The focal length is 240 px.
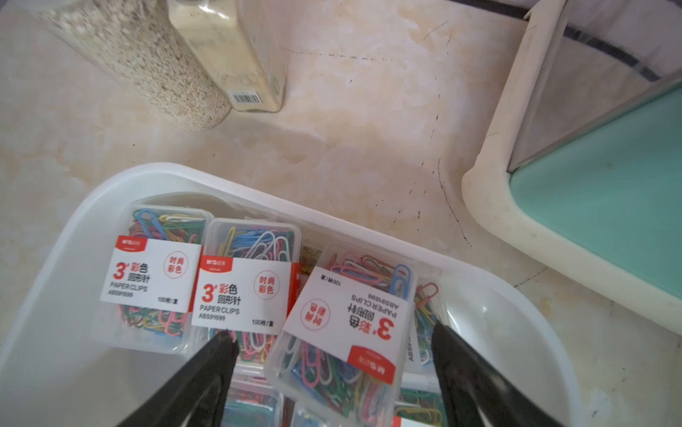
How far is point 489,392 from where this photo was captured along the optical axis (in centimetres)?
6.3

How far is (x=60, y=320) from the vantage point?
12.6cm

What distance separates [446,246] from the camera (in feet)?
0.560

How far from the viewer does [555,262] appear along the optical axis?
14.6 centimetres

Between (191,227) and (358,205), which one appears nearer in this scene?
(191,227)

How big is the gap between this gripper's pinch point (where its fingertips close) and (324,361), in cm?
0.8

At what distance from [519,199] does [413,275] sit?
0.239ft

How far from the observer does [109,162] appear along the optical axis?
20.3 centimetres

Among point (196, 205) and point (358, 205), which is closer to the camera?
point (196, 205)

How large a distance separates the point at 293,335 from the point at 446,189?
0.143 meters

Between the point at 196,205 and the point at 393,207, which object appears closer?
the point at 196,205

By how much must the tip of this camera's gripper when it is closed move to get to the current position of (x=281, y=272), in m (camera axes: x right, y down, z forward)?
(-0.027, -0.019, 0.027)

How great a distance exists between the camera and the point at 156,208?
0.460 feet

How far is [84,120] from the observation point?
214 millimetres

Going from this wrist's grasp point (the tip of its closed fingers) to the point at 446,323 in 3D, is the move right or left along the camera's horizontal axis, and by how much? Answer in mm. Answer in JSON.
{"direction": "right", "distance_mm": 66}

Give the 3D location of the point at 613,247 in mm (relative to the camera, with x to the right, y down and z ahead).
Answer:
(137, 19, 117)

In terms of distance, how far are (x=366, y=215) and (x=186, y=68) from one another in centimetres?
15.0

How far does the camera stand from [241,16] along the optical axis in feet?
0.413

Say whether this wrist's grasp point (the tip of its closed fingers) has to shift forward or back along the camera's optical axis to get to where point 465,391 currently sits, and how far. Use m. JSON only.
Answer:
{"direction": "back", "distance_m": 0.019}

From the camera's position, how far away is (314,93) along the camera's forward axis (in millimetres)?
203

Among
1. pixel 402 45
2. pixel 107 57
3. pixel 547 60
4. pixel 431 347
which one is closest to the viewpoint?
pixel 431 347

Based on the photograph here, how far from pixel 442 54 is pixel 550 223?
15.1cm

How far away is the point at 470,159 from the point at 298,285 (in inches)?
6.03

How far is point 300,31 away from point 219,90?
0.095 m

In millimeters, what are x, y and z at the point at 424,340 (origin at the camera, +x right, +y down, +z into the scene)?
(49, 66, 127)

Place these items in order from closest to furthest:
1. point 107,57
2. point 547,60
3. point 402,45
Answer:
1. point 107,57
2. point 547,60
3. point 402,45

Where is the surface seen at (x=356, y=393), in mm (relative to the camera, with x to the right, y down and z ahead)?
(9, 67, 91)
